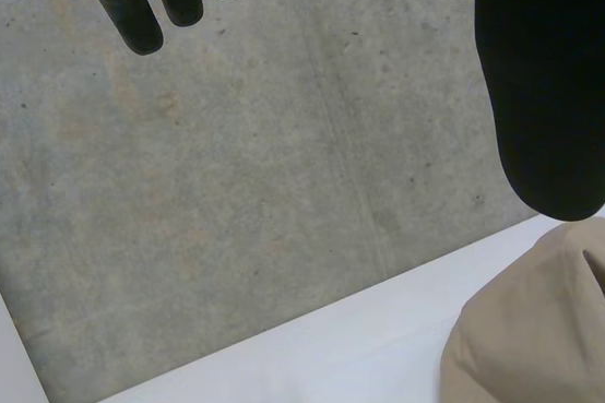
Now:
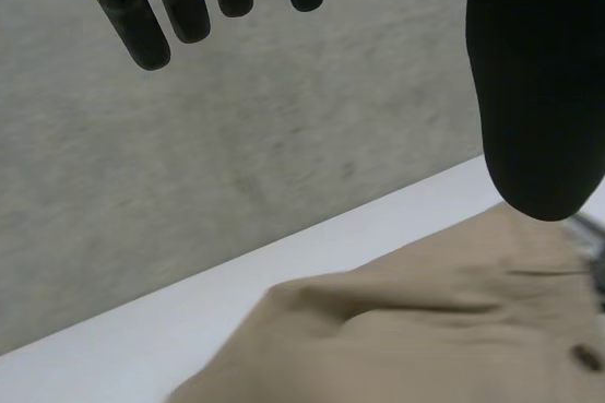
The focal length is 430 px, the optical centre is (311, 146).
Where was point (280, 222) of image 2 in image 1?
[414, 251]
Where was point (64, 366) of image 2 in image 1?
[245, 378]
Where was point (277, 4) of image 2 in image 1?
[408, 49]
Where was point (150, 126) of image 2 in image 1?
[300, 168]
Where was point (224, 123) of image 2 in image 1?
[363, 163]
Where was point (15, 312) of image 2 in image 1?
[199, 328]
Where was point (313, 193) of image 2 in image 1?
[446, 224]
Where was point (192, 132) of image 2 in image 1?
[335, 172]
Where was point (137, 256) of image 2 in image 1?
[291, 282]
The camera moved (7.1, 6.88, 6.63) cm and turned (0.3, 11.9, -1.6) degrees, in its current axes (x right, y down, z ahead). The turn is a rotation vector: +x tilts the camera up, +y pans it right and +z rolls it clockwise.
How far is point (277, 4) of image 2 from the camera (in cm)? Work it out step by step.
Match in image 1: (408, 49)
Lens distortion: small
Corrected for the turn = (408, 49) rotated by (-0.3, -11.9, 1.6) degrees = (320, 55)
Parallax in y = 55 - 4 = 51 px
Pixels from centre = 55 - 146 = -91 px
Depth = (focal length × move down - pixels from centre × move ahead) / parallax = (430 × 6.88 - (-91) × 6.63) / 51 = (2958.4 - (-603.33)) / 51 = 3561.73 / 51 = 69.8 cm
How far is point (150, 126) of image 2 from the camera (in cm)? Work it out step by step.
Match in image 1: (300, 168)
Lens distortion: small
Corrected for the turn = (300, 168) rotated by (-0.3, -11.9, 1.6) degrees = (208, 169)
Parallax in x = 208 - 150 = 58 px
Pixels from centre = 208 - 311 = -103 px
Depth = (focal length × move right - pixels from centre × move ahead) / parallax = (430 × 7.1 - (-103) × 6.63) / 58 = (3053 - (-682.89)) / 58 = 3735.89 / 58 = 64.4 cm
